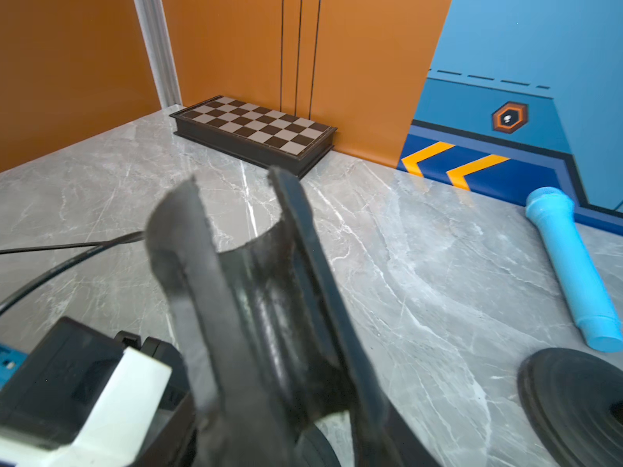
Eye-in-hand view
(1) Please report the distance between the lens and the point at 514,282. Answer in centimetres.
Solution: 34.6cm
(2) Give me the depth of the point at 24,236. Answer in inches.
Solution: 12.1in
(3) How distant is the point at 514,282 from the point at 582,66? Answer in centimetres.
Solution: 28.6cm
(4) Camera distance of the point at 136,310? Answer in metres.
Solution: 0.260m
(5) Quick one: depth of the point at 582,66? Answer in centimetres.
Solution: 37.9cm
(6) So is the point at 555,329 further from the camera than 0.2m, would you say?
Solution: yes
